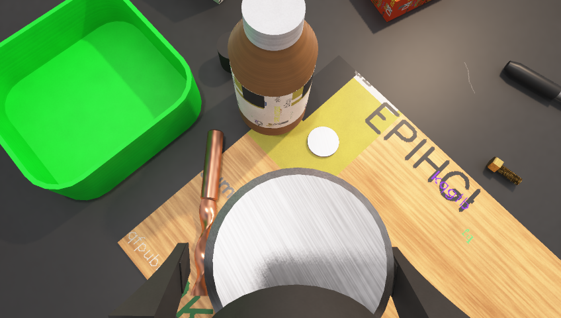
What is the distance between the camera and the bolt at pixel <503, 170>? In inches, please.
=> about 10.4 in
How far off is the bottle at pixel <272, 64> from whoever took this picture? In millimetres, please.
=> about 191 mm
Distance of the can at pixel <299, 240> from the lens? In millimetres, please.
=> about 145 mm
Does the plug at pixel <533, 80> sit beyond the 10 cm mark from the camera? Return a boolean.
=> true
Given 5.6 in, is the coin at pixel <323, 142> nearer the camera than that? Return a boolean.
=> false
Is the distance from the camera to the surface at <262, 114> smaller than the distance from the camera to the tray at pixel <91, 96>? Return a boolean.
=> true
